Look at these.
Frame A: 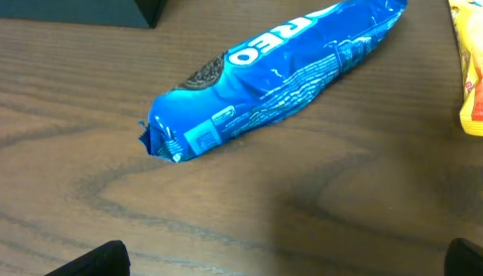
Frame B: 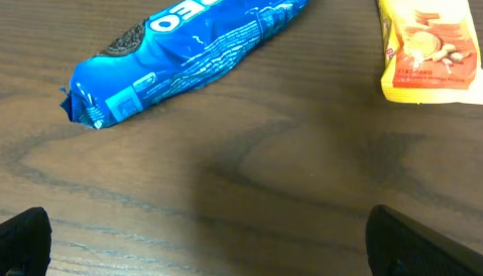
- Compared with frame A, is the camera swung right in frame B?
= yes
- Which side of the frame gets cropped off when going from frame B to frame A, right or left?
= right
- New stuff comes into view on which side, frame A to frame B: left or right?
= right
